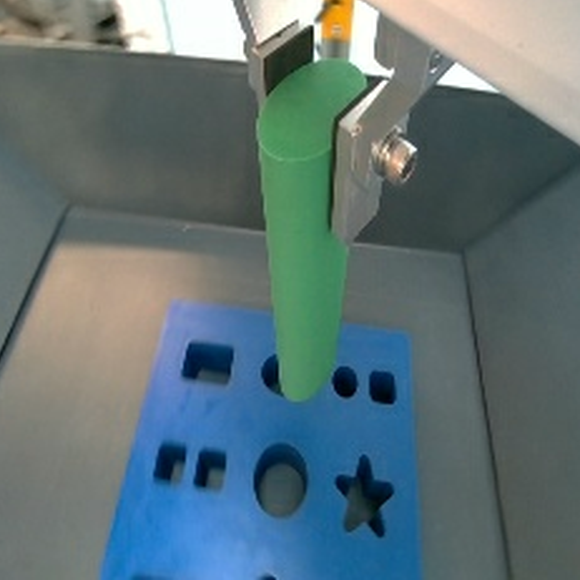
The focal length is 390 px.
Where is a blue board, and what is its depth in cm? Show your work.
Pixel: (197, 500)
Endpoints: (136, 440), (413, 440)
Size in the image = 413 - 136 = 277 px
Actual size ≈ 22.6 cm
Distance = focal length * actual size / size in the image = 390 * 22.6 / 277 = 31.8 cm
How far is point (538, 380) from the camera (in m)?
0.36
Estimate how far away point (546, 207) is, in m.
0.41
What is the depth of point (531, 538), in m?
0.32
